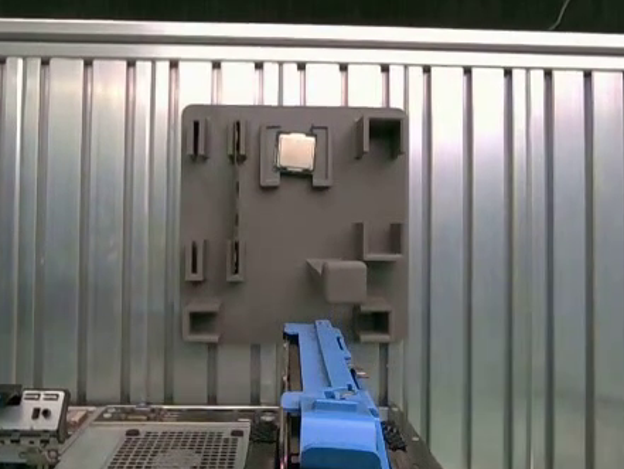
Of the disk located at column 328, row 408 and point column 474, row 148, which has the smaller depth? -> the disk located at column 328, row 408
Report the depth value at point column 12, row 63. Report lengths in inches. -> approx. 19.6 in
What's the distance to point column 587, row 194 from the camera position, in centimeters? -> approx. 54.3 cm
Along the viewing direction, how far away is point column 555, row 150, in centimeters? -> approx. 54.0 cm
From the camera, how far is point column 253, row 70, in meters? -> approx. 0.516 m
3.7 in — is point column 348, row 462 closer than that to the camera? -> no
